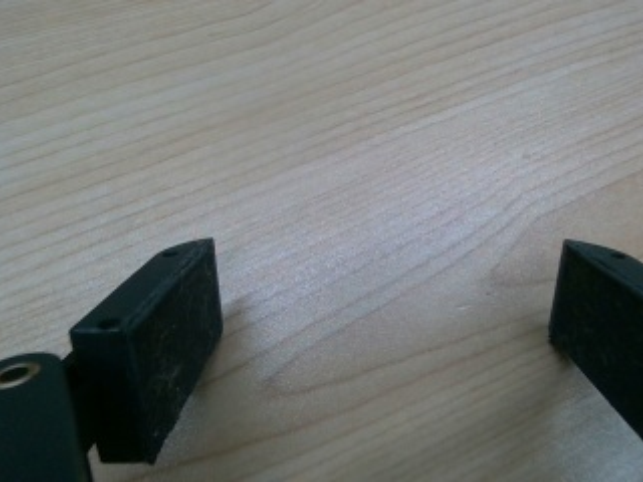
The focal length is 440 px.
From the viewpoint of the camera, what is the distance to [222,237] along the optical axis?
115 millimetres

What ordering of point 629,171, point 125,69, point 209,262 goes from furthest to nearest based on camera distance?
1. point 125,69
2. point 629,171
3. point 209,262

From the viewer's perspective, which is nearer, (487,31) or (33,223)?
(33,223)

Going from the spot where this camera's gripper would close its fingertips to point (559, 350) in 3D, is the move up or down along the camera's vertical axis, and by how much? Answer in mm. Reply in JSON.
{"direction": "down", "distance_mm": 19}

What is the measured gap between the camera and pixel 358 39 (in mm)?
151

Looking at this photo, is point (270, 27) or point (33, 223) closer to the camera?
point (33, 223)

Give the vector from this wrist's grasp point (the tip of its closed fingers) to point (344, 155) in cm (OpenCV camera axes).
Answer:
(-0.9, -3.1, 1.4)

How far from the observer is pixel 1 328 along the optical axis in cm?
10.7

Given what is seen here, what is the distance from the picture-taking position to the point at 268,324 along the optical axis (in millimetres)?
104

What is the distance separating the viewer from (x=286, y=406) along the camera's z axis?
95 millimetres

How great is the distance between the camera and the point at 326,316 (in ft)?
0.34

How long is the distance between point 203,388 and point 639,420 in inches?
3.25

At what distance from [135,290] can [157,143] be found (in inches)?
2.91

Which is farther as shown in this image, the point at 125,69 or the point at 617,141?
the point at 125,69

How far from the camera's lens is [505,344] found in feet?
0.32

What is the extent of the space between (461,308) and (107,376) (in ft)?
0.25

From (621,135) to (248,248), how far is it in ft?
0.38

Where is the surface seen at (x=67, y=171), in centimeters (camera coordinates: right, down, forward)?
(-7.3, -2.0, 12.8)

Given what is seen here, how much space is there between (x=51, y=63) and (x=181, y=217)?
0.08m

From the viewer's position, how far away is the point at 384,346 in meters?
0.10

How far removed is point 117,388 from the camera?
6.3cm

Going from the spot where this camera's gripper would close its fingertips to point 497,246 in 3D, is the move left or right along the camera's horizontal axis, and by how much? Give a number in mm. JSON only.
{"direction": "right", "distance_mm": 30}

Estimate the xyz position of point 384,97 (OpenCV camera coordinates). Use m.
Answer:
(0.020, -0.046, 0.137)

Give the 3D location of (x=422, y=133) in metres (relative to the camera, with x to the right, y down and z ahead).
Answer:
(0.031, -0.032, 0.129)

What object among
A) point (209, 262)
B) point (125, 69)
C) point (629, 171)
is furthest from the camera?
point (125, 69)

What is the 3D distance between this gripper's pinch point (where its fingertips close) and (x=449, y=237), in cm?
1.9

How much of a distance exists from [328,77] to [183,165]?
0.06 meters
